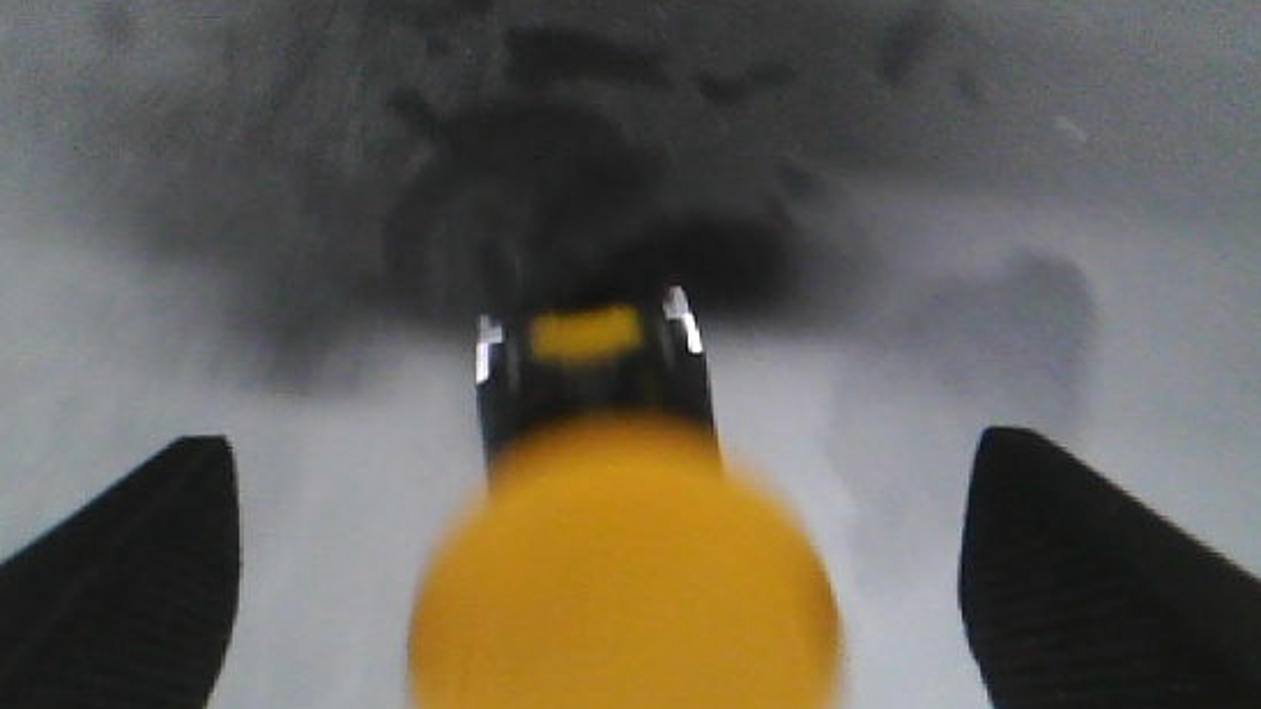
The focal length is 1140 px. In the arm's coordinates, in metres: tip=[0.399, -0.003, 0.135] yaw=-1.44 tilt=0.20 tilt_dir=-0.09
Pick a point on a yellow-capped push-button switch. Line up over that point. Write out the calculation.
Yellow-capped push-button switch: at (627, 613)
Going straight down, the gripper lands at: (604, 516)
Error right in the image ≈ 0.002 m
Error up in the image ≈ -0.002 m
Image right, in the arm's axes = (cos(yaw), sin(yaw)) = (cos(-1.44), sin(-1.44)) = (0.130, -0.991)
Image up, in the arm's axes = (-sin(yaw), cos(yaw)) = (0.991, 0.130)
Move = error right * image right + error up * image up = 0.002 * (0.130, -0.991) + (-0.002) * (0.991, 0.130) = (-0.002, -0.002) m
Goal = tip + move = (0.399, -0.003) + (-0.002, -0.002) = (0.397, -0.005) m
Length of the move = sqrt((-0.002)^2 + (-0.002)^2) = 0.003 m
Lined up before the move (within 0.02 m)? 0.003 < 0.02, so yes
